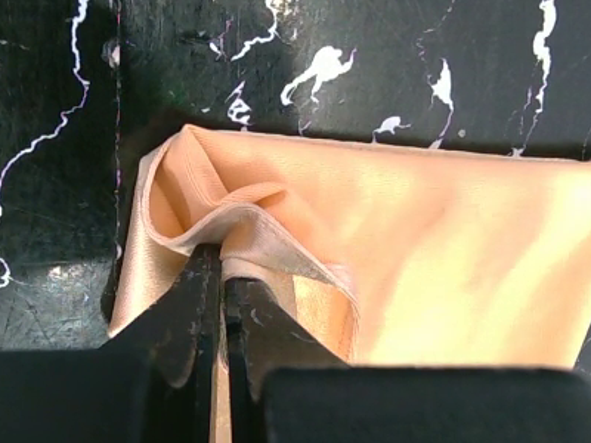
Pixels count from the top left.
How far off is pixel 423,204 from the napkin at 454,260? Just about 3.1 centimeters.
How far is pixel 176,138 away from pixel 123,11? Best guess: 3.2 centimeters.
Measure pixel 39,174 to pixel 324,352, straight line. Close to 8.3 centimeters.
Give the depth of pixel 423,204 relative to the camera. I'd say 18.6 centimeters.
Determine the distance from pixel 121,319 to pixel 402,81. Somewhere around 10.2 centimeters.
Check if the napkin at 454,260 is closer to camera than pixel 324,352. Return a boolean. False
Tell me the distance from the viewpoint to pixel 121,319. Close to 15.1 centimeters.
